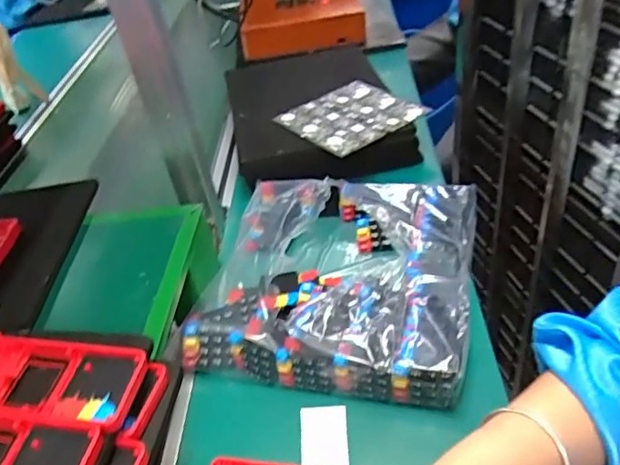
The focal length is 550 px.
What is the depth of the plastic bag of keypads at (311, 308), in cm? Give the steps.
Edge pixels: (183, 327), (469, 327)
Actual span ≈ 30.9 cm
Apparent span = 469 − 183 = 286 px
Distance = focal length × actual span ÷ apparent span = 550 × 30.9 ÷ 286 = 59.4 cm
